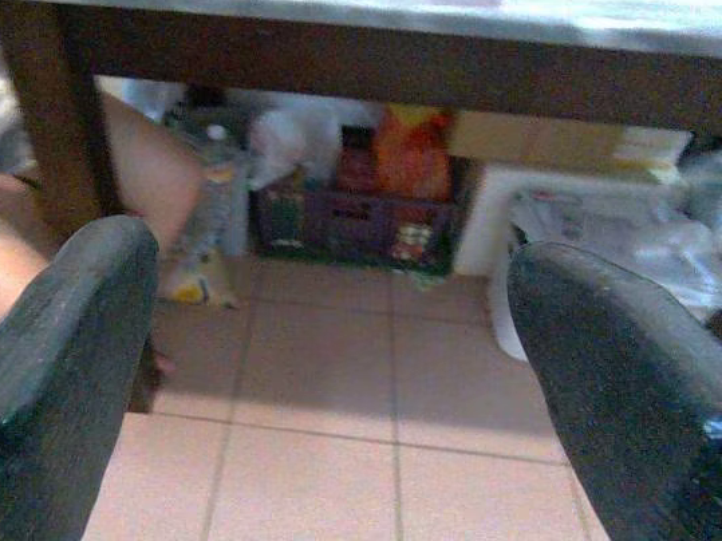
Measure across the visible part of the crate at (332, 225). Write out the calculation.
Real size ≈ 41.7 cm
Edge pixels: (258, 217), (448, 238)
Size in the image = √((448 − 258)² + (238 − 217)²) = 191 px
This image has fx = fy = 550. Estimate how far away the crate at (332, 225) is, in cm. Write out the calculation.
Distance = focal length × real size ÷ size in the image = 550 × 41.7 ÷ 191 = 120.1 cm
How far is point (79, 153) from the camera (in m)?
0.57
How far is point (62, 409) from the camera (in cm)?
6.3
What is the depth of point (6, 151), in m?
0.70
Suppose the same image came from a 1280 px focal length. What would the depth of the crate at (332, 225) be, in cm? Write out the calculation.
Distance = focal length × real size ÷ size in the image = 1280 × 41.7 ÷ 191 = 279.5 cm
